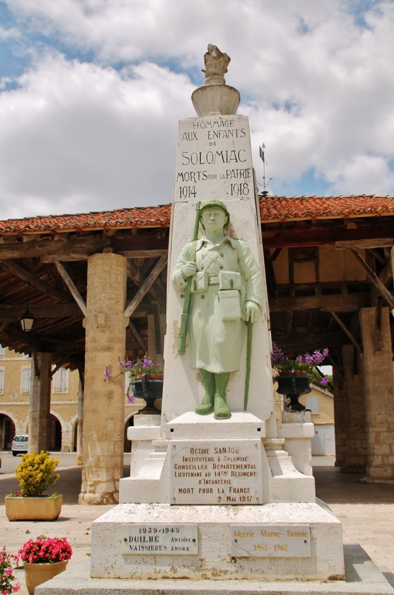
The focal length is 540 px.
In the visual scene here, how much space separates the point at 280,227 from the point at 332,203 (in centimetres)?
157

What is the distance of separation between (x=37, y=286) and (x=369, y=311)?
7538 millimetres

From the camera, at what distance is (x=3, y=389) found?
29365mm

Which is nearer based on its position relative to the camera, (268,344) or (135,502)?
(135,502)

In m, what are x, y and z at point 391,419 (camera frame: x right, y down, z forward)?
(4.33, 2.73, 11.96)

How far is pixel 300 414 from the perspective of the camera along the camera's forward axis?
4.34 m

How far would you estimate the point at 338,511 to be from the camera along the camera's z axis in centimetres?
805

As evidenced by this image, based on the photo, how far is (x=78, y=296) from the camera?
9696 mm

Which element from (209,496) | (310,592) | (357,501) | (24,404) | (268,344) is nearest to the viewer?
(310,592)

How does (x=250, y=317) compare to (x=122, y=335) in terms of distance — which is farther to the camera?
(x=122, y=335)

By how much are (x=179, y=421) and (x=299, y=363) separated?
5.11 ft

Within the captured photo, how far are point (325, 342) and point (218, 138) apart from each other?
12.3m

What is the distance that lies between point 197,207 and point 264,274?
82 centimetres

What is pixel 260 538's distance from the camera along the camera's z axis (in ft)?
10.8

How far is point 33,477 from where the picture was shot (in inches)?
298

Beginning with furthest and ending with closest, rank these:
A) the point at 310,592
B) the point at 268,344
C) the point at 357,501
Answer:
the point at 357,501 → the point at 268,344 → the point at 310,592

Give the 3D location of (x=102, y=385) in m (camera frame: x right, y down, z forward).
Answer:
(-1.59, 1.49, 9.02)

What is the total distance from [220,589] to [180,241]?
2.66 metres

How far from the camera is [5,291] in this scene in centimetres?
1318

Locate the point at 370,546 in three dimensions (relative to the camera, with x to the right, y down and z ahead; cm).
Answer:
(184, 264, 567)

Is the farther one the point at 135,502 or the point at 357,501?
the point at 357,501

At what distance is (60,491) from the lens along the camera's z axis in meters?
10.8

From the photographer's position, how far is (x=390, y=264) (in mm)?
10256
